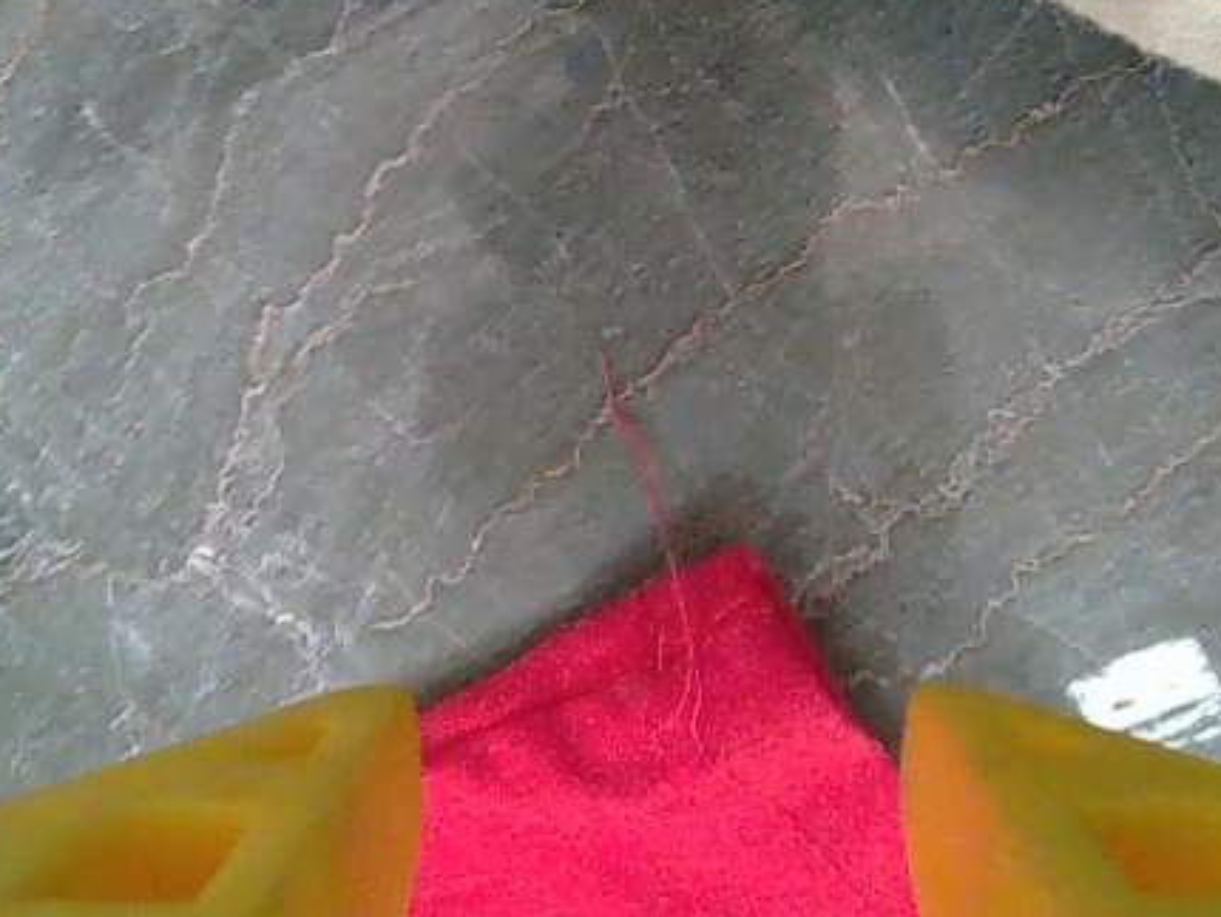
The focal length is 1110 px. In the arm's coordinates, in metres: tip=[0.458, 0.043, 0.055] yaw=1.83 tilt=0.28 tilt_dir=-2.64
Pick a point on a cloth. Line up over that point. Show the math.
Cloth: at (663, 824)
Where the gripper would land: (683, 570)
Offset right in the image ≈ -0.002 m
Offset up in the image ≈ -0.032 m
Image right, in the arm's axes = (cos(yaw), sin(yaw)) = (cos(1.83), sin(1.83)) = (-0.256, 0.967)
Image up, in the arm's axes = (-sin(yaw), cos(yaw)) = (-0.967, -0.256)
Move = offset right · image right + offset up · image up = -0.002 · (-0.256, 0.967) + (-0.032) · (-0.967, -0.256) = (0.031, 0.006) m
Target = tip + move = (0.458, 0.043) + (0.031, 0.006) = (0.489, 0.049) m
Distance to move = √(0.031² + 0.006²) = 0.032 m
Lined up before the move (within 0.02 m)? 0.032 ≥ 0.02, so no
